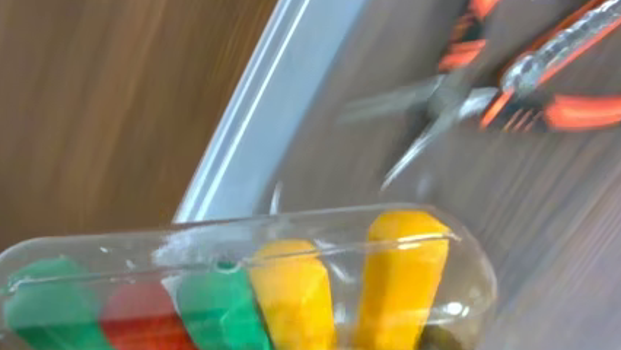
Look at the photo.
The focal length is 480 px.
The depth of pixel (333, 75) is 29 cm.
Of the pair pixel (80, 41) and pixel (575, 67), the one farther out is pixel (80, 41).
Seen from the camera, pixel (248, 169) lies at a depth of 30 cm.
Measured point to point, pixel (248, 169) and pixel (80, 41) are 15 cm apart.
